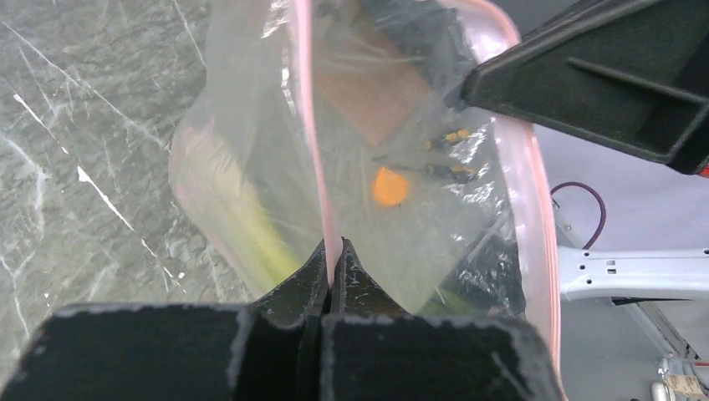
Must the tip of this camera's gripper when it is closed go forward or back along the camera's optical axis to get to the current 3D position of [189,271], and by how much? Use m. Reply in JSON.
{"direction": "forward", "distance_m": 0.284}

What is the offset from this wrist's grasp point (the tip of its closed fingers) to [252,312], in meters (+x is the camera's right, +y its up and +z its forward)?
(-0.004, 0.006, -0.113)

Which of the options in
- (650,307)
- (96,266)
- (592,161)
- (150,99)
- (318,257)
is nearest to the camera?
(318,257)

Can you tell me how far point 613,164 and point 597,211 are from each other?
11.3 centimetres

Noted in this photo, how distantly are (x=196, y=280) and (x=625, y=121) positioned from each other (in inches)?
17.16

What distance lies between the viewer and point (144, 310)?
1.35 inches

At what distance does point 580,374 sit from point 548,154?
1.325 ft

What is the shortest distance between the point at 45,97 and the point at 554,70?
54.3cm

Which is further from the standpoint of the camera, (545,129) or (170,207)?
(545,129)

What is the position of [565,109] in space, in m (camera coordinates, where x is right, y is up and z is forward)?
(0.080, 0.035, 0.134)

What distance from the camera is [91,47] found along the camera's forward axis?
18.55 inches

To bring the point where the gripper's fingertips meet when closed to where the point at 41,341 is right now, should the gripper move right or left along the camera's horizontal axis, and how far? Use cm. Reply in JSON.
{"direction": "left", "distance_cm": 2.2}

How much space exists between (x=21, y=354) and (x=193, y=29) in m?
0.46

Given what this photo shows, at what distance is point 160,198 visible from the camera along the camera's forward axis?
446 mm

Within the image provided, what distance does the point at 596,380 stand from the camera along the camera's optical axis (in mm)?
640

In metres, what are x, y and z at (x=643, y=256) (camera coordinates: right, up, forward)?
(0.333, -0.061, 0.409)

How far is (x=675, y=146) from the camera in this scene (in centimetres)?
13.2

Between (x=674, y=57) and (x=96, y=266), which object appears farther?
(x=96, y=266)

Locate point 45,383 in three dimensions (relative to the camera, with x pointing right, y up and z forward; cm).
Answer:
(-2.6, -1.5, 3.0)

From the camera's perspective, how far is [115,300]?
39.4cm

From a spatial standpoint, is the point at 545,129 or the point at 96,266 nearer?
the point at 96,266

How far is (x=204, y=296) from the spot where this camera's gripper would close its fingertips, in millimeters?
344

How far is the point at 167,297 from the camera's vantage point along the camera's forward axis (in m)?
0.41

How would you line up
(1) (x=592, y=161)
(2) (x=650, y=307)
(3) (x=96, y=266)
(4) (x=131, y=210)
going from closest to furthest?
(3) (x=96, y=266), (4) (x=131, y=210), (1) (x=592, y=161), (2) (x=650, y=307)

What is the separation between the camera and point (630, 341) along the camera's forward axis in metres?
0.71

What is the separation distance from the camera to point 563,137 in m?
0.65

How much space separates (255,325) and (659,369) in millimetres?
977
